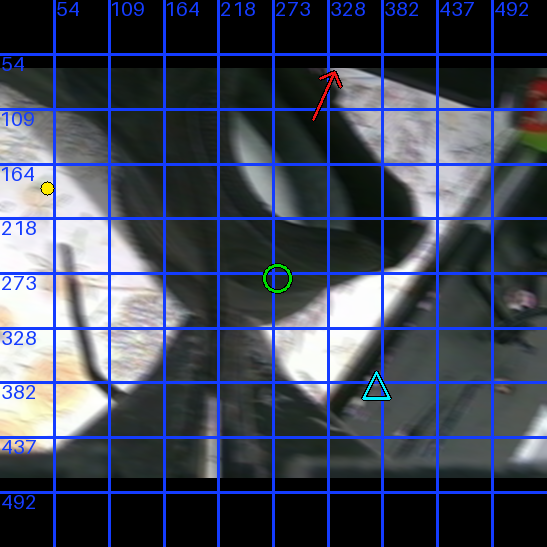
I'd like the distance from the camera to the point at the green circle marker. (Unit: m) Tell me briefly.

Roughly 0.283 meters.

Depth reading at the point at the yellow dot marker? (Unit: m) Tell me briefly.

Somewhere near 0.309 meters.

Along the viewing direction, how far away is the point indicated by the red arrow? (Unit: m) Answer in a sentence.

It's about 0.394 meters away.

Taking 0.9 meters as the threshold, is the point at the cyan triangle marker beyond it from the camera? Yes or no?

No

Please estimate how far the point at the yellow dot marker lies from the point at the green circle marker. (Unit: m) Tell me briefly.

approx 0.111 meters

